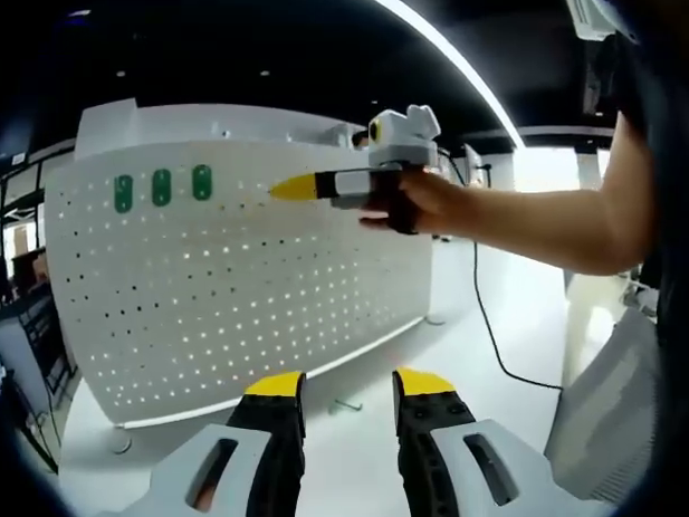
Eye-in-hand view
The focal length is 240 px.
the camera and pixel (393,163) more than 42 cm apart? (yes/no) No.
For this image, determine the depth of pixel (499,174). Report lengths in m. 4.173 m.
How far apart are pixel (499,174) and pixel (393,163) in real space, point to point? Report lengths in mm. That's roughly 5475 mm.
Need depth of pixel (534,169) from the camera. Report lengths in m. Roughly 3.503 m.
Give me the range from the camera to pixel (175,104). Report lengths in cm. Close to 176.5 cm.
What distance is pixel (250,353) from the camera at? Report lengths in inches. Maybe 11.7 in.
